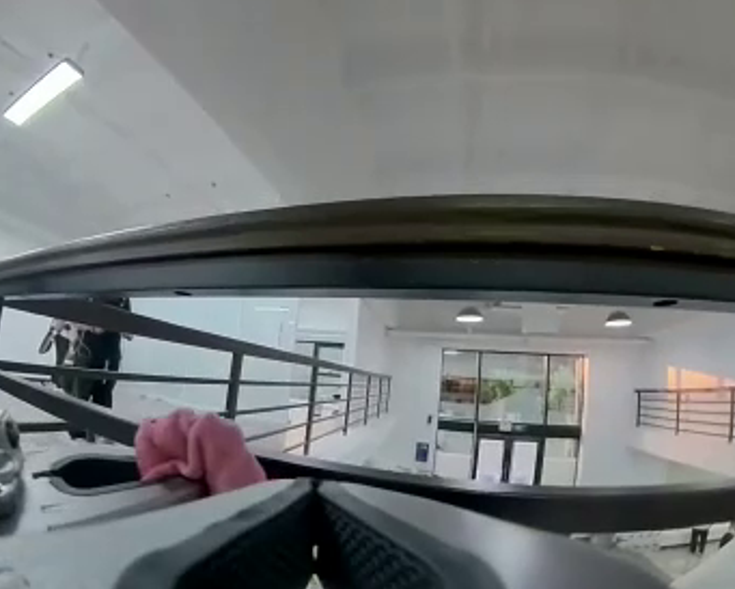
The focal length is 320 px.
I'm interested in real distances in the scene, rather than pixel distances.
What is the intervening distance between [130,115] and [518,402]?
8.20 meters

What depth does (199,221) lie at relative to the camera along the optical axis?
28.2cm

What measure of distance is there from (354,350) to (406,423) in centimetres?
285.9

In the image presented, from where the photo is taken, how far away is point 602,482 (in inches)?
219.22

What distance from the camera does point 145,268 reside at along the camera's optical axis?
0.30 meters

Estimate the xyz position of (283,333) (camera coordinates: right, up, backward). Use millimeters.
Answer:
(-1302, -599, -4926)

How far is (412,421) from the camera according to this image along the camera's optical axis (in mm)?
6605

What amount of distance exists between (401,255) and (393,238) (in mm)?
14

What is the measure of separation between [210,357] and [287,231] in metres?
5.33

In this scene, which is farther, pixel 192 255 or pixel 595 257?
pixel 192 255

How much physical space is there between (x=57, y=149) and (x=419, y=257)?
4.98 meters

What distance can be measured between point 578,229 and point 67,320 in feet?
3.71

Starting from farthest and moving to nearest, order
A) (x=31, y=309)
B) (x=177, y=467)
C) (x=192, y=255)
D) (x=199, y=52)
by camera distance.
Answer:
(x=199, y=52), (x=31, y=309), (x=192, y=255), (x=177, y=467)

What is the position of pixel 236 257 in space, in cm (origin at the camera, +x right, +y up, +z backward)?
(-11.6, 3.4, -27.4)

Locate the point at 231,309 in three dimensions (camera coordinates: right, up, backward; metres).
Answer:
(-2.242, -0.229, -5.091)

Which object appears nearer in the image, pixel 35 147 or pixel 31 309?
pixel 31 309

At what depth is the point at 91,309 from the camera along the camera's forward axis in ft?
2.54

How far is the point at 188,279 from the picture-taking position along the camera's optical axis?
290 mm

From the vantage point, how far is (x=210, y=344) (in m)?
1.35

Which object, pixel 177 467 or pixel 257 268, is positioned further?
pixel 257 268

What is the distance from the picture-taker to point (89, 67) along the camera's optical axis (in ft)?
6.66

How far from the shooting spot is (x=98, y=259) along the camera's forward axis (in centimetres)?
31.5

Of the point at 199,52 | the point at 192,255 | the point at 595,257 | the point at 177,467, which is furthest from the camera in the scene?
the point at 199,52
